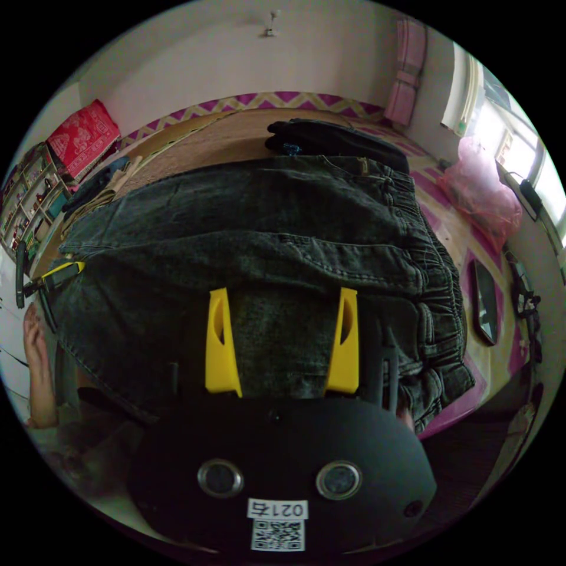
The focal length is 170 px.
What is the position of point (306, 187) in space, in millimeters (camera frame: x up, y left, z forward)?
(200, -44, 296)

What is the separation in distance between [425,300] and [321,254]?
0.529ft

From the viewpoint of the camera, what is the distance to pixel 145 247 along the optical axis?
0.218 metres

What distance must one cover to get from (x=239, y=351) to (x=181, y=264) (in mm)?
140

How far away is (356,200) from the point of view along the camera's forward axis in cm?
25.7

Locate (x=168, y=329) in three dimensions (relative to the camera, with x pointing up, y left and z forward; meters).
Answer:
(-0.058, 0.163, 0.199)

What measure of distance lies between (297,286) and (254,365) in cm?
10.8

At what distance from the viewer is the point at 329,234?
252 millimetres

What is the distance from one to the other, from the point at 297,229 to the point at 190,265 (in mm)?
172

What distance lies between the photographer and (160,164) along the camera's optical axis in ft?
1.574

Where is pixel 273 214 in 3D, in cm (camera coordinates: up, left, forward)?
(13.3, 2.0, 28.5)

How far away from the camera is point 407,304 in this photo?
0.184 meters

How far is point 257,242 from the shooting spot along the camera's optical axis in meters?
0.213

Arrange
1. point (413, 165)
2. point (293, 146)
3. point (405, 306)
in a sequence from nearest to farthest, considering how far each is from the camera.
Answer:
1. point (405, 306)
2. point (293, 146)
3. point (413, 165)

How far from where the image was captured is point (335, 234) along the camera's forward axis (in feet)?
0.823

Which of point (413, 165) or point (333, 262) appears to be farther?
point (413, 165)

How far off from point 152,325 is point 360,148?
583 millimetres

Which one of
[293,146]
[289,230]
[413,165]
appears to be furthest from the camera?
[413,165]

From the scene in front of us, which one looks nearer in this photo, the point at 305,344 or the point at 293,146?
the point at 305,344

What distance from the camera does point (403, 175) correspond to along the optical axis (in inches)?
11.07

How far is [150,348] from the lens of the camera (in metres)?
0.188

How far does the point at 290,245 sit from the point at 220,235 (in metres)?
0.098

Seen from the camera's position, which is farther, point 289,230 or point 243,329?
point 289,230
